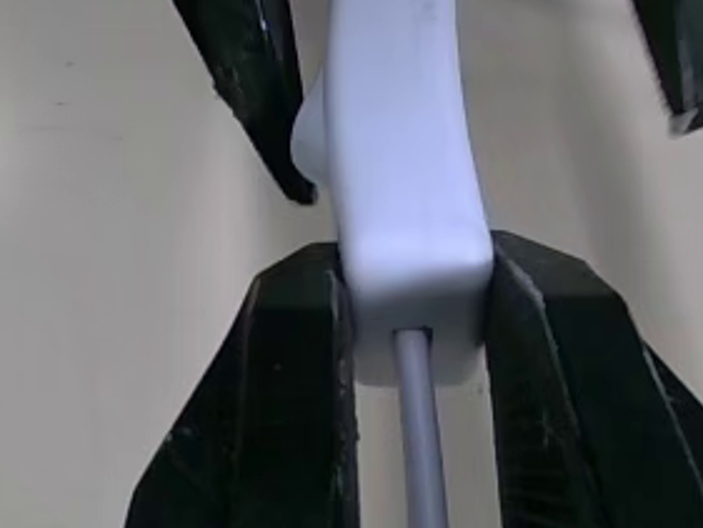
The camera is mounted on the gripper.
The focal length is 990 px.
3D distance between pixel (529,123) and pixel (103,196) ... 9 cm.
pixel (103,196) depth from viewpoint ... 19 cm.
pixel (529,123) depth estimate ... 21 cm.
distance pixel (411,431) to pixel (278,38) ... 5 cm.
